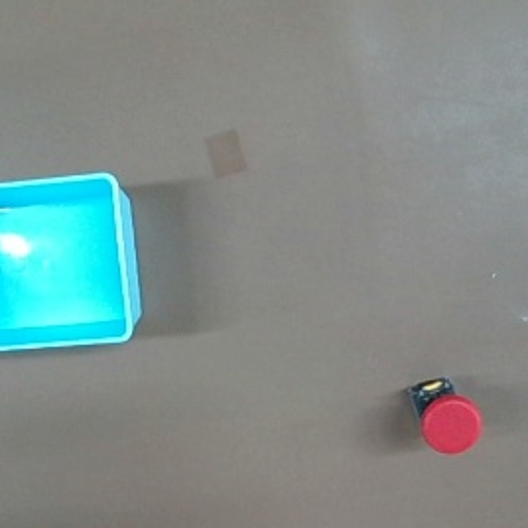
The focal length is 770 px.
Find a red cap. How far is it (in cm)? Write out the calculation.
Pixel: (454, 420)
Endpoints: (422, 424), (481, 424)
Size in the image = 481 - 422 = 59 px
Real size: about 3.8 cm
Depth = focal length * real size / size in the image = 770 * 3.8 / 59 = 49.6 cm
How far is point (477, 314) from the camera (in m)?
0.55
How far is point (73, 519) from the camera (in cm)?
59.6
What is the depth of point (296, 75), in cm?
53.4
